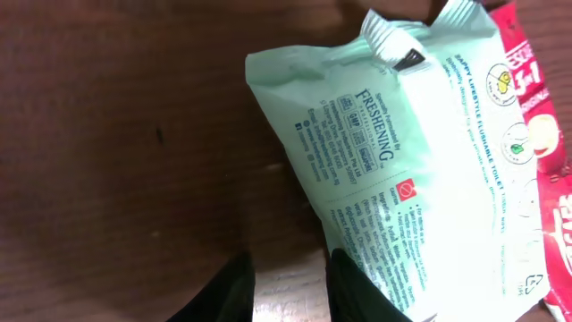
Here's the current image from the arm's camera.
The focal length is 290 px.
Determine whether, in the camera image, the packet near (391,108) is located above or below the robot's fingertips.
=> above
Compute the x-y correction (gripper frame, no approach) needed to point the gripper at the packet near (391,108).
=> 3.1 centimetres right / 4.9 centimetres up
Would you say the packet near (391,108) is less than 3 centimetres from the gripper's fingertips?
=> no
